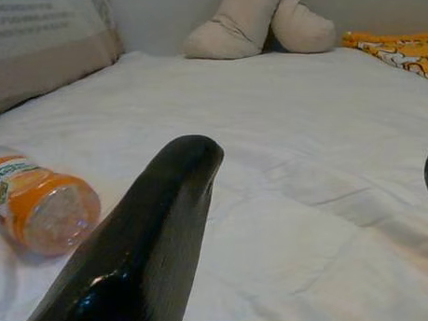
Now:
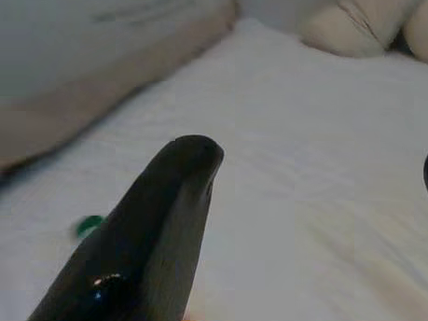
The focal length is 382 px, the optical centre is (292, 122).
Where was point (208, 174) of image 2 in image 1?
on the gripper
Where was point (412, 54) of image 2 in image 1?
[283, 48]
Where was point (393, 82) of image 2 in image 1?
[267, 66]
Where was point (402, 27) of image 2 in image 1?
[269, 27]
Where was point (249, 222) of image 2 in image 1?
[131, 150]
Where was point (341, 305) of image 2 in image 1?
hidden
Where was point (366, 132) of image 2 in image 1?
[241, 94]
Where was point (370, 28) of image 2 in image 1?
[242, 32]
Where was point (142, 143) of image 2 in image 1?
[24, 129]
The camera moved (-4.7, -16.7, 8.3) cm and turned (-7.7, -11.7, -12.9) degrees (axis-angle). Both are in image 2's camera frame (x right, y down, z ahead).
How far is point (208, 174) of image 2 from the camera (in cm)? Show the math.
Match in image 1: it moves with the camera, so can't triangulate
Depth by eye ≈ 9.4 cm
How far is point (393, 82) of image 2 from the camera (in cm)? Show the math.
Match in image 1: (267, 66)
Lens distortion: small
With the camera's turn undone = (267, 66) rotated by (7.7, 11.7, 12.9) degrees = (365, 16)
Disparity in y = 16 − 82 = -66 px
Pixels from centre = 16 − 122 = -106 px
Depth = (focal length × move down − pixels from centre × move ahead) ÷ disparity = (382 × (-16.7) − (-106) × 8.3) ÷ (-66) = (-6379.4 − (-879.8)) ÷ (-66) = -5499.6 ÷ (-66) = 83.3 cm
